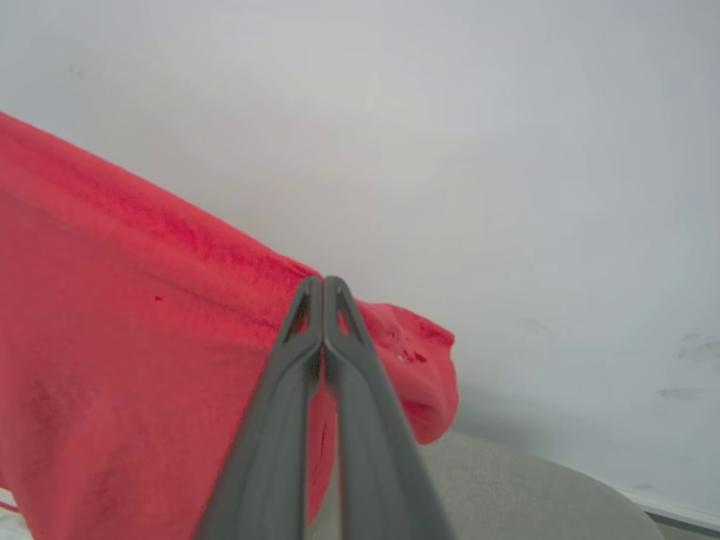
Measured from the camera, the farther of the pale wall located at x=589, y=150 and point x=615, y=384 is point x=615, y=384.
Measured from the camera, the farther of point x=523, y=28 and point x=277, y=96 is point x=277, y=96.
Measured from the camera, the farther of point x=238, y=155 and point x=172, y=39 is point x=238, y=155.
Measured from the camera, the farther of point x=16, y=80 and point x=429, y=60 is point x=16, y=80.
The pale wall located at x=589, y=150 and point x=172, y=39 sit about 39.0 cm from each other.
